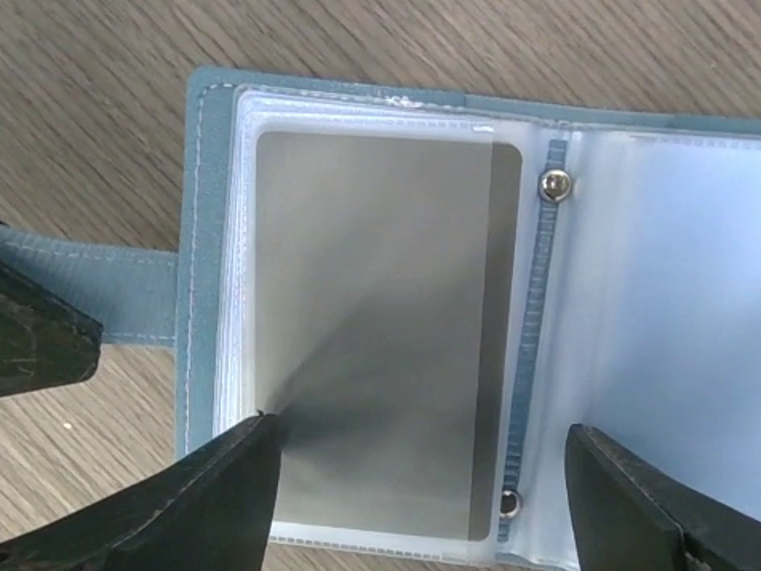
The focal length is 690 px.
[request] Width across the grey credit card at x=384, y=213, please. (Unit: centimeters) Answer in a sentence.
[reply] A gripper closing on the grey credit card at x=384, y=213 needs an opening of about 5.5 cm.
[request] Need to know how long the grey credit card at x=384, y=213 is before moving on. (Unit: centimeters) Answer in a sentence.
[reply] Along its longest axis, the grey credit card at x=384, y=213 measures 8.8 cm.
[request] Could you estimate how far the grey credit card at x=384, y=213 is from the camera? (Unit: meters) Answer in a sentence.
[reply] The grey credit card at x=384, y=213 has a depth from the camera of 0.145 m.
